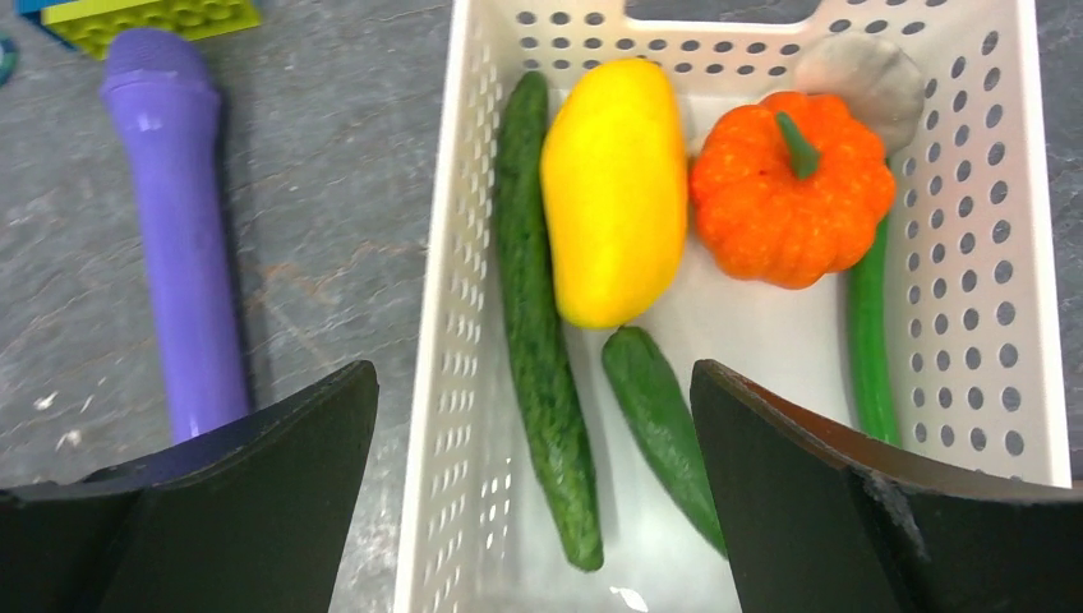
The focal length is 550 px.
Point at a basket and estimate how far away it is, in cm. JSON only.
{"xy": [972, 287], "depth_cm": 20.7}
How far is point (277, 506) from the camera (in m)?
0.092
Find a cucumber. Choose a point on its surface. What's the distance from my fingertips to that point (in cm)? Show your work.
Where the fingertips would meet: pixel (532, 370), depth ~ 15.0 cm
Cucumber: pixel (547, 395), depth ~ 23.4 cm
Ahead = object depth - fingertip depth = 23.4 - 15.0 = 8.4 cm
Right of the fingertips ~ 0.5 cm
Down from the fingertips ~ 2.0 cm
Straight-line distance = sqrt(ahead**2 + right**2 + down**2) = sqrt(8.4**2 + 0.5**2 + 2.0**2) = 8.6 cm
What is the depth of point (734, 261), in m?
0.229
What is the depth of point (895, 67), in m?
0.225
